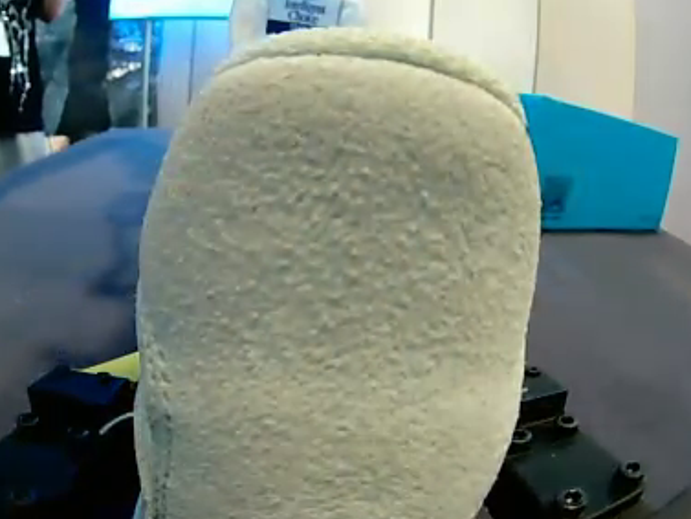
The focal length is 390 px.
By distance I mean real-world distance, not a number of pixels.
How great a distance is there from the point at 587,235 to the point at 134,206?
49.0 centimetres

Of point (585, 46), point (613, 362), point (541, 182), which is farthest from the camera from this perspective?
point (585, 46)

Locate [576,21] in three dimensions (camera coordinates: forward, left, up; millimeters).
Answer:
(1659, -1431, 1316)

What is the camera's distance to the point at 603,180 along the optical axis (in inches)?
14.85

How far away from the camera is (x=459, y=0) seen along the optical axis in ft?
6.01

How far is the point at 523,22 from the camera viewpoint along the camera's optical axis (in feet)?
6.39

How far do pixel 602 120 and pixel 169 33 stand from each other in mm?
2101

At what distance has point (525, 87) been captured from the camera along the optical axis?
7.034 feet

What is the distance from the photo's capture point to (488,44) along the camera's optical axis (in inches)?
78.06

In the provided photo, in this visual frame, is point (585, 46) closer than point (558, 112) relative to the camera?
No

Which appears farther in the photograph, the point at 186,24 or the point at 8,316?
the point at 186,24

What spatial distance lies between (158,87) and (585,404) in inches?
88.26

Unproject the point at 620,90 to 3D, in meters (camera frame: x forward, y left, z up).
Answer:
(1.462, -1.441, 0.775)

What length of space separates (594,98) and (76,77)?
2938 mm

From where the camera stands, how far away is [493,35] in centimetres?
196.0

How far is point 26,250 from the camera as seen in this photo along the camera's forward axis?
21.4 centimetres

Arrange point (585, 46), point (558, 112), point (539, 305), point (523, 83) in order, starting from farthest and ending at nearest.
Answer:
point (523, 83)
point (585, 46)
point (558, 112)
point (539, 305)

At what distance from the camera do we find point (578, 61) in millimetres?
1733

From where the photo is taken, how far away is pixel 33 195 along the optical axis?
31.3 cm

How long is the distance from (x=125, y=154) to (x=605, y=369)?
0.64 metres

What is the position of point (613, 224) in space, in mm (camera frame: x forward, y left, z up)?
(410, -347, 31)

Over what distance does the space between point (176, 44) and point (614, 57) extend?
238.7 centimetres

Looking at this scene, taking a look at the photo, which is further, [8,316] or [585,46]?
[585,46]
